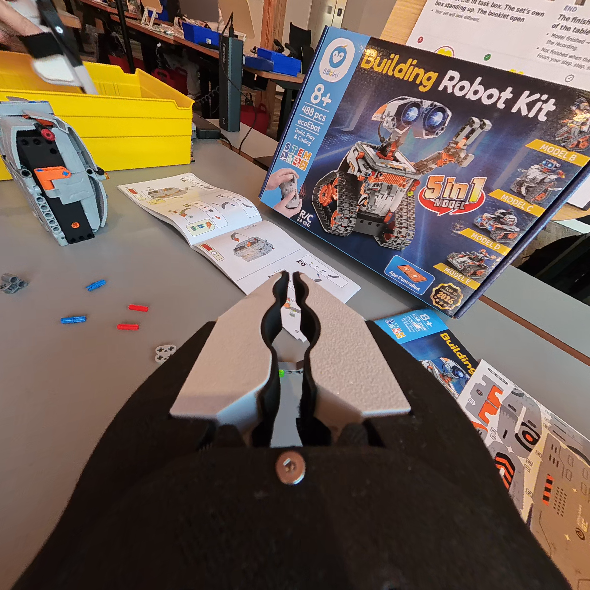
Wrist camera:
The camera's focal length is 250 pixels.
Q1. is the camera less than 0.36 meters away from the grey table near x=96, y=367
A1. Yes

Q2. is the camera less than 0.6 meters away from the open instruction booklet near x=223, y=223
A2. Yes

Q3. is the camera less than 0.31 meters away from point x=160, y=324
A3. Yes

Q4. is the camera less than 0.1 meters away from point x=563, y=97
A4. No

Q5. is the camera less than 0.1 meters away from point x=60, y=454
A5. No

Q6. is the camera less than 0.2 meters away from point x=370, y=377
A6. Yes

